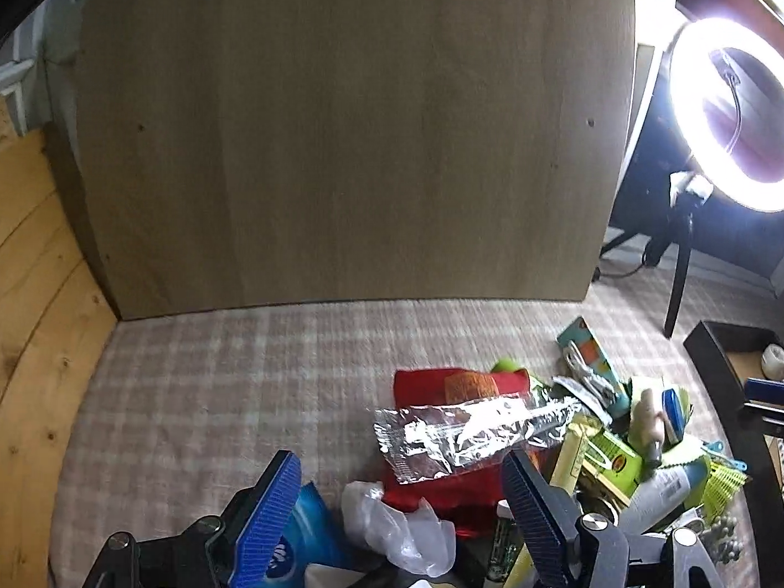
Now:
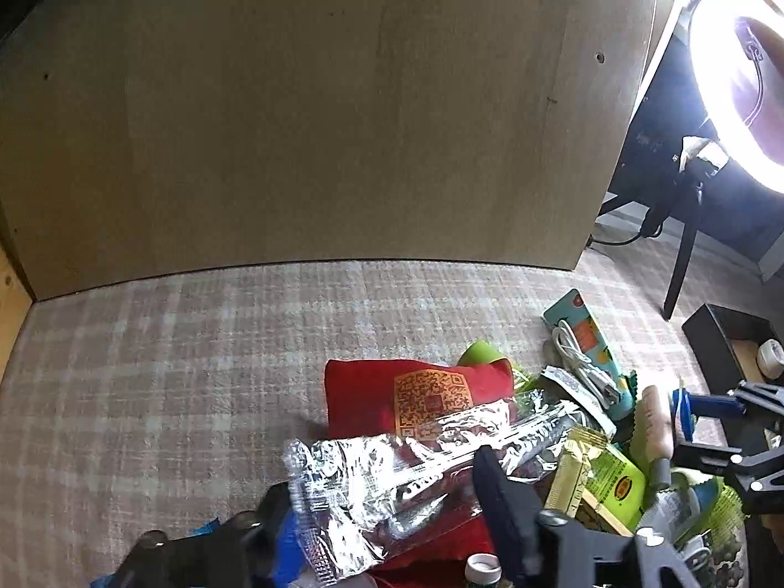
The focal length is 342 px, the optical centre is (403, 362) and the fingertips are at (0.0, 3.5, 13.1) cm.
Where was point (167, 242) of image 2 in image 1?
[256, 280]
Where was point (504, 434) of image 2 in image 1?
[522, 414]
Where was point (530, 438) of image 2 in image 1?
[541, 418]
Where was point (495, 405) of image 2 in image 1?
[516, 396]
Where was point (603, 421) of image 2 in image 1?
[601, 415]
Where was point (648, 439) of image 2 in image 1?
[644, 428]
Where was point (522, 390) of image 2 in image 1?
[536, 388]
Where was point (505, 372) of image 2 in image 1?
[524, 377]
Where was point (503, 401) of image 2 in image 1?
[522, 394]
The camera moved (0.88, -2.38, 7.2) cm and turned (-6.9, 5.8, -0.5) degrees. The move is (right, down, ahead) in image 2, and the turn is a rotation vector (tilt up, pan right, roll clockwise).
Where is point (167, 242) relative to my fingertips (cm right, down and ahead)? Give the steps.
Match in image 1: (256, 280)
Lens distortion: too large to triangulate
Depth ≈ 20.3 cm
Right of the camera ≈ -18.0 cm
Down from the camera ≈ -9.1 cm
Offset = (right, down, depth) − fingertips = (-18.0, -9.1, 20.3) − (0.0, 3.5, 13.1) = (-18.0, -12.6, 7.2) cm
Between the fingers? no
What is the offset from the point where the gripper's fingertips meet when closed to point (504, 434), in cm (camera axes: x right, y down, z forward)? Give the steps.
Match in image 1: (522, 414)
Lens distortion: small
With the camera's turn undone = (522, 414) rotated by (6.9, -5.8, 0.5) degrees = (483, 372)
Parallax in y = 372 − 434 = -62 px
Pixels from centre = 372 − 362 = 10 px
Depth = (focal length × move down − pixels from centre × move ahead) ÷ parallax = (342 × (-2.38) − 10 × 7.2) ÷ (-62) = (-813.96 − 72) ÷ (-62) = -885.96 ÷ (-62) = 14.3 cm
Right of the camera ≈ 4.5 cm
Down from the camera ≈ 3.2 cm
Offset = (right, down, depth) − fingertips = (4.5, 3.2, 14.3) − (0.0, 3.5, 13.1) = (4.5, -0.3, 1.2) cm
Between the fingers? maybe
